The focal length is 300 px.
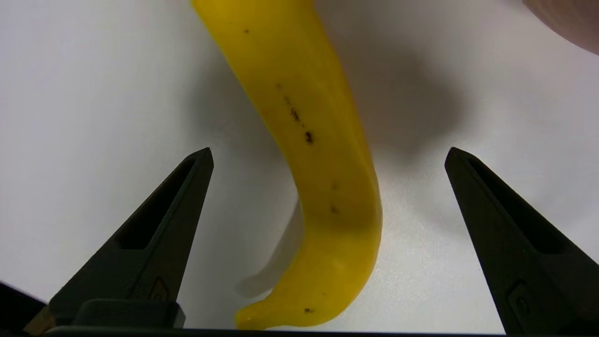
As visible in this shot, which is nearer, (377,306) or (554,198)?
(554,198)

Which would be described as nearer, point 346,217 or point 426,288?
point 346,217

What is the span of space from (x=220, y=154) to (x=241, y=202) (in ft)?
0.089

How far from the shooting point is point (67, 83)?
13.8 centimetres

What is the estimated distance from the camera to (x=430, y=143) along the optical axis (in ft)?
0.474

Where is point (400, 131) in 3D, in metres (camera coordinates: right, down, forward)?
(0.047, -0.018, 0.143)

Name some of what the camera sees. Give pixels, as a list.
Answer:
- banana (318, 140)

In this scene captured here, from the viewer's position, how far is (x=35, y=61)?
135mm

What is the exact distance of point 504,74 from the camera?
0.435 feet

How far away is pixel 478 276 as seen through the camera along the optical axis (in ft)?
0.562

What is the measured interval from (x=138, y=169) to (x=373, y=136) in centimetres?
11.8

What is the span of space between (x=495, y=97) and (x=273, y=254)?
135mm

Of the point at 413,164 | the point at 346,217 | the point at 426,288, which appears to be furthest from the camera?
the point at 426,288

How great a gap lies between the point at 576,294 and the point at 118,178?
7.00 inches

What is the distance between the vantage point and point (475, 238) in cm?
9.7

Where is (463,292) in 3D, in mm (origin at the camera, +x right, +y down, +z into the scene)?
(94, 71, 175)

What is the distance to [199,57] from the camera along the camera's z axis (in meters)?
0.133

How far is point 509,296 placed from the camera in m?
0.079
